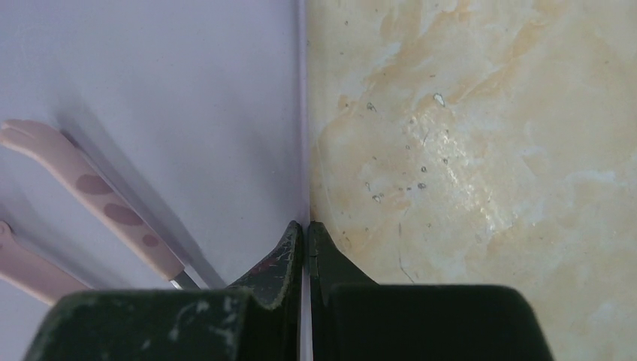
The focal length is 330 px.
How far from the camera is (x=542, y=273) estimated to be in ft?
0.478

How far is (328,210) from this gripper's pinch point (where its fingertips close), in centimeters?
1.2

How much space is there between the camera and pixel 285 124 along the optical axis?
0.152 m

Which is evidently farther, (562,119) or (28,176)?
(28,176)

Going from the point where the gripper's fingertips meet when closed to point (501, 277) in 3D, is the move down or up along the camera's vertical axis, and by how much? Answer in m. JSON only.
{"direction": "down", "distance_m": 0.023}

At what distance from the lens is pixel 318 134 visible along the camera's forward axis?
0.150 metres

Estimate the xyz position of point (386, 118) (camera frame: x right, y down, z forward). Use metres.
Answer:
(0.031, -0.029, 0.147)

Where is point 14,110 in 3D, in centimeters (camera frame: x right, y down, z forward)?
(-15.5, -3.7, 16.3)

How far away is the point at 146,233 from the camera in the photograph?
0.163 meters

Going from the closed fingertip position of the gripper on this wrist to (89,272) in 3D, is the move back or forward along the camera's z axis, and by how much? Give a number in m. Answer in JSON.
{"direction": "forward", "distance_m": 0.019}

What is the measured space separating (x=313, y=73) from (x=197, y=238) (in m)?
0.099

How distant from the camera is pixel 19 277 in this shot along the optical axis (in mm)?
160

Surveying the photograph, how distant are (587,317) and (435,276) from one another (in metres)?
0.070

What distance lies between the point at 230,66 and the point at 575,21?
0.151m

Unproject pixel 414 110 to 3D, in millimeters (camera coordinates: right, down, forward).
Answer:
(43, -32, 145)

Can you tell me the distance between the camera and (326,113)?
149mm

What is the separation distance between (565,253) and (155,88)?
0.672ft

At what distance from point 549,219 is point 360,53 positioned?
11.2 cm

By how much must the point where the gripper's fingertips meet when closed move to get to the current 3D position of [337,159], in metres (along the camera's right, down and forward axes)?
(0.013, -0.031, 0.001)

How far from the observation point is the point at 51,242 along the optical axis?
0.549 feet

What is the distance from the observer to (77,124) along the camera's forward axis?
162 mm

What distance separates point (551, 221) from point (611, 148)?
0.039m

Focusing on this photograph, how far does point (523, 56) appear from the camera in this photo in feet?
0.455
